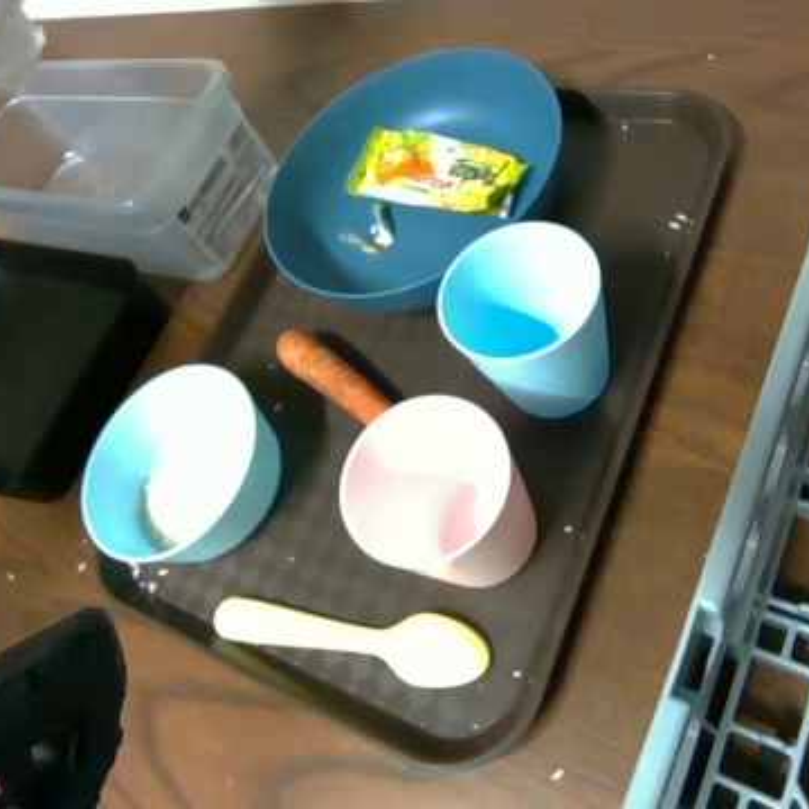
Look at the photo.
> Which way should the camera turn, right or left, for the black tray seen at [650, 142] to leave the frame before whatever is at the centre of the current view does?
left
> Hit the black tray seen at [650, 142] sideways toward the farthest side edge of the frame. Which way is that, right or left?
left
